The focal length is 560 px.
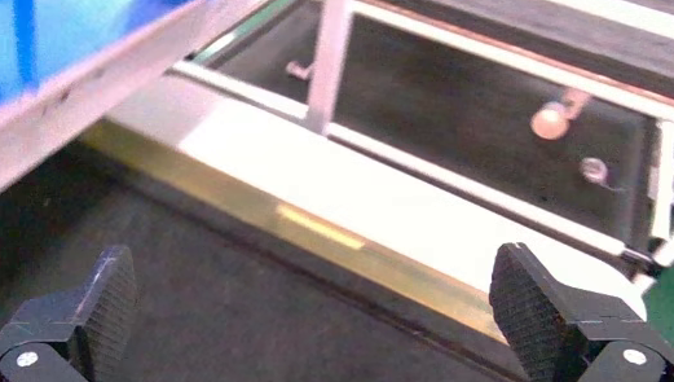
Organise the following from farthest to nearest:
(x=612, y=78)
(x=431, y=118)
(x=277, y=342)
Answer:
(x=431, y=118) → (x=612, y=78) → (x=277, y=342)

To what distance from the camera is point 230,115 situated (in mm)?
588

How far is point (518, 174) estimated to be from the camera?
1.213m

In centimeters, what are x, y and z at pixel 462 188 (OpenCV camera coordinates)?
(24.1, -0.3, 113.1)

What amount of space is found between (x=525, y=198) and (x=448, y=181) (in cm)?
16.0

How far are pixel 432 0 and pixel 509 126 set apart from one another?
1.663ft

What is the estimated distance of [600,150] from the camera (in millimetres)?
1348

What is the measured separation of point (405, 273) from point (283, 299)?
0.108 meters

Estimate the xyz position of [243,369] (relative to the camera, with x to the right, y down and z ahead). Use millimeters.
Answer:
(-66, 127, 388)

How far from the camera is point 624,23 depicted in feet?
2.900

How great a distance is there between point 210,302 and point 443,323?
18.3 centimetres

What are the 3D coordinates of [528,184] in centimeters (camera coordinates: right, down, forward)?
(38.6, -1.0, 119.4)

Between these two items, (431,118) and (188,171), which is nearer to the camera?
(188,171)

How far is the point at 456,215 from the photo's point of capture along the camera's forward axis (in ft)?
1.830

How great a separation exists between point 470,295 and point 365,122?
754 mm

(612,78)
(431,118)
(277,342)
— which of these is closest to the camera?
(277,342)

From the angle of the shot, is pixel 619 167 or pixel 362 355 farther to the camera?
pixel 619 167

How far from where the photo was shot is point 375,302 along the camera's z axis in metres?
0.449

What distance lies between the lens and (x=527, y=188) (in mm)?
1186

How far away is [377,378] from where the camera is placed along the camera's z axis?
1.347 feet

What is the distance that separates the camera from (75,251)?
42.0 centimetres

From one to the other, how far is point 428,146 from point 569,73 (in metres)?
0.360

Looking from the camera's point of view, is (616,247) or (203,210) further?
(616,247)
